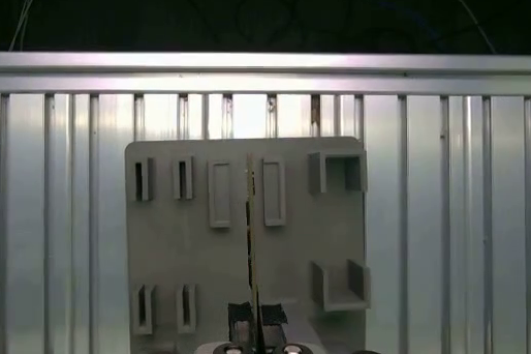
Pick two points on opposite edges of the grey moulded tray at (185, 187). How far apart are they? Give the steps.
Physical size ≈ 20.7 cm
Opposite edges: (128, 249), (364, 241)
Size in the image = √((364 - 128)² + (249 - 241)²) = 236 px
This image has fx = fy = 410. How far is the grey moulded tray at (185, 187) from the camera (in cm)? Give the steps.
Depth = focal length × physical size / size in the image = 410 × 20.7 / 236 = 36.0 cm
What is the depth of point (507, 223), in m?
0.372
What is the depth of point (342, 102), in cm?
37.0
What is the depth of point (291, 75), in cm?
37.0
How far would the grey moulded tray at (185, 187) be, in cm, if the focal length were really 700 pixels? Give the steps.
Depth = focal length × physical size / size in the image = 700 × 20.7 / 236 = 61.4 cm
